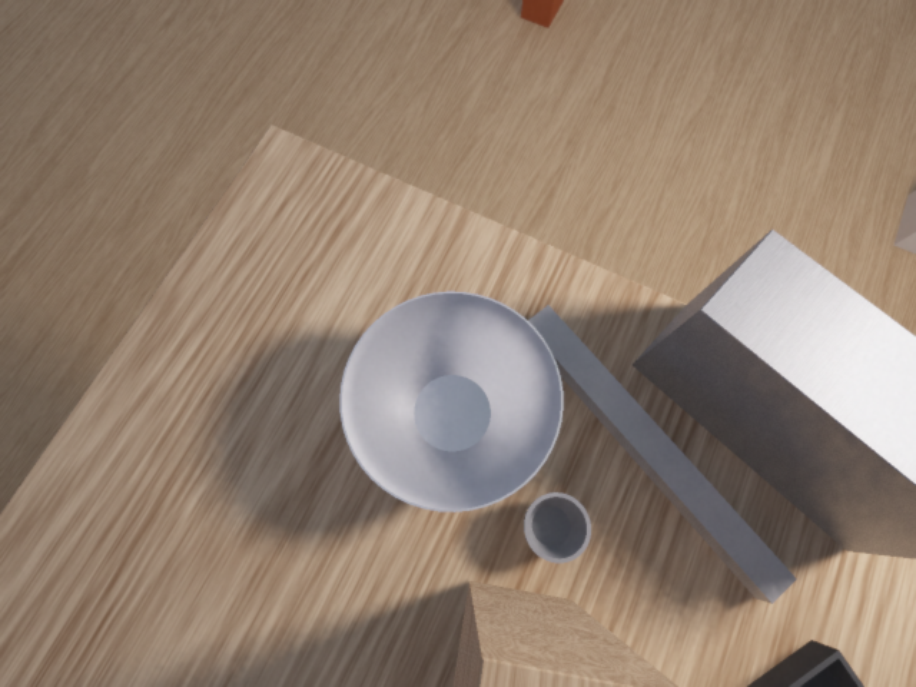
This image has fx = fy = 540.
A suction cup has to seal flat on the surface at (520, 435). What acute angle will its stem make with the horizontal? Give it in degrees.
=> 38
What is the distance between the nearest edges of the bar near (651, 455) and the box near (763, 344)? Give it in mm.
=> 28
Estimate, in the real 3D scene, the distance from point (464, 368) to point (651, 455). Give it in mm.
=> 167
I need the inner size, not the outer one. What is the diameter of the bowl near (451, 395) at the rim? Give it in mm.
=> 157
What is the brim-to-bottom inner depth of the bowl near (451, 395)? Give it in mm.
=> 74
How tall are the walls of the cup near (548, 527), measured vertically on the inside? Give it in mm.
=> 30
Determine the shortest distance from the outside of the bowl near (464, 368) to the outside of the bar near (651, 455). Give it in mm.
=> 32
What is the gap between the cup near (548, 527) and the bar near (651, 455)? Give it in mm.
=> 65
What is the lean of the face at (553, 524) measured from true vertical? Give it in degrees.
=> 90
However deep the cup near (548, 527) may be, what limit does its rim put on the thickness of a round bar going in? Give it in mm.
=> 44
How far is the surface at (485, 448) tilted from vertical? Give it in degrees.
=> 46
